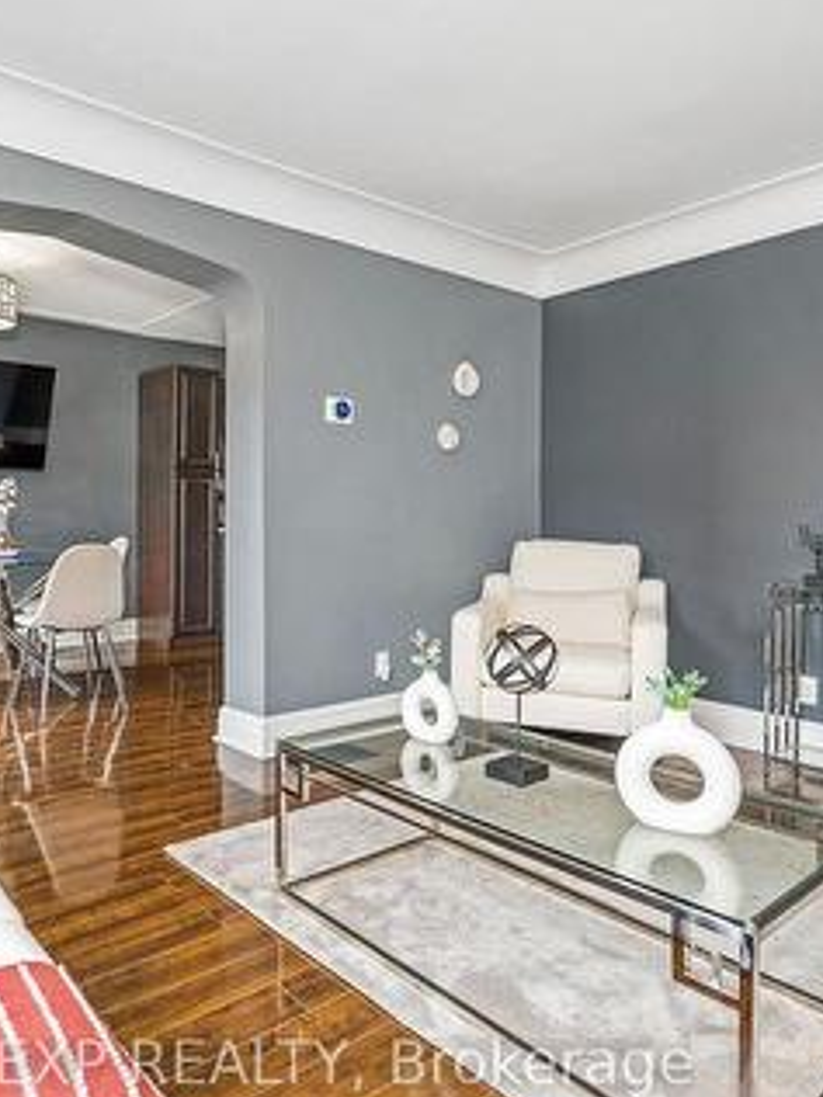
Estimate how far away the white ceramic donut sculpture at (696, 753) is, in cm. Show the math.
Edges: (613, 772), (741, 772)
Physical span: about 26.3 cm
Span in pixels = 741 - 613 = 128 px
Focal length: about 780 px
Depth = focal length * physical span / span in pixels = 780 * 26.3 / 128 = 160.3 cm
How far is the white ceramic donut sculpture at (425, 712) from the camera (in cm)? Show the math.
Edges: (428, 670), (428, 744)
Physical span: about 21.2 cm
Span in pixels = 744 - 670 = 74 px
Depth = focal length * physical span / span in pixels = 780 * 21.2 / 74 = 223.5 cm
